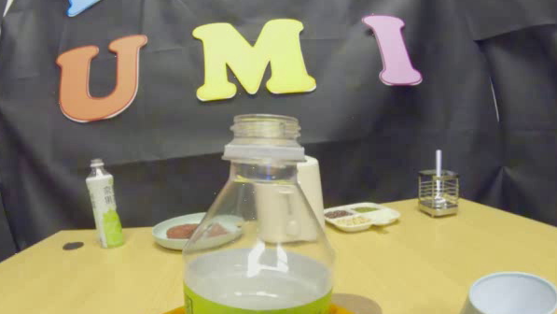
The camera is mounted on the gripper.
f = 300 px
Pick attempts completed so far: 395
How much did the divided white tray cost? Can't tell from the photo.
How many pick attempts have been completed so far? So far, 395 pick attempts have been completed.
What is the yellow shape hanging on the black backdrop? A letter M.
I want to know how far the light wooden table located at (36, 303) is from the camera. The photo places the light wooden table located at (36, 303) at a depth of 0.262 m.
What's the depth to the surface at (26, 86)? The camera is separated from the surface at (26, 86) by 0.713 m.
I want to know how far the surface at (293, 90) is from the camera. In this image, the depth of the surface at (293, 90) is roughly 0.850 m.
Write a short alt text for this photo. An open bottle stands in front of other items on a wooden table, with colorful letters on a black backdrop behind.
